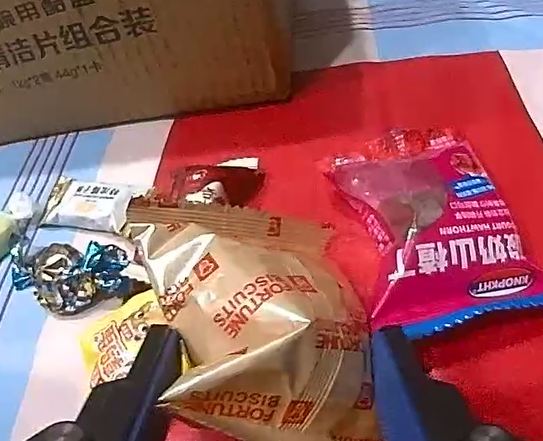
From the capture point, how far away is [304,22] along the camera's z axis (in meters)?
0.274

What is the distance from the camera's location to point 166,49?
20.4 cm

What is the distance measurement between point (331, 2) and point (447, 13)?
0.229 feet

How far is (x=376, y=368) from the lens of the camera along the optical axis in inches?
4.43

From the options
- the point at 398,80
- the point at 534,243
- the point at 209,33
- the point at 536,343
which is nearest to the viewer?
the point at 536,343

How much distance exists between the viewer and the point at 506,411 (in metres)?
0.122

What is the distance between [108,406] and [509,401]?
0.334 feet

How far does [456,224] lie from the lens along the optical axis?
0.137 metres

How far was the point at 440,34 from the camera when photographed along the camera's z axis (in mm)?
242

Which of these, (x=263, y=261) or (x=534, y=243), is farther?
(x=534, y=243)

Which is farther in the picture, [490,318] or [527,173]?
[527,173]

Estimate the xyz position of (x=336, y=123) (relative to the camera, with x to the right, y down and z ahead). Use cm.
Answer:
(2.7, -4.0, 21.1)

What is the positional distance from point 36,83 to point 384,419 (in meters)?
0.206

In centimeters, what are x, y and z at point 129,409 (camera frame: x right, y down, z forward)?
(-2.6, 3.5, 8.8)

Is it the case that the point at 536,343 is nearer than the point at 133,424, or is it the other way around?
the point at 133,424

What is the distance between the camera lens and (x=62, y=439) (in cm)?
7.7

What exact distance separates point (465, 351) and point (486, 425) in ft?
0.196

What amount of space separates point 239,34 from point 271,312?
12.8 centimetres

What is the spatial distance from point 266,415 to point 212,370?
0.052 ft

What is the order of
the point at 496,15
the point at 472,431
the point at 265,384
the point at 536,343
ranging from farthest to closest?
1. the point at 496,15
2. the point at 536,343
3. the point at 265,384
4. the point at 472,431

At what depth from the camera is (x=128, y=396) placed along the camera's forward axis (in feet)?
0.300

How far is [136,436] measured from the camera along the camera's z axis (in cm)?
8.2

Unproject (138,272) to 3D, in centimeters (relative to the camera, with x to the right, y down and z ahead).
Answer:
(-4.3, 1.7, 16.3)
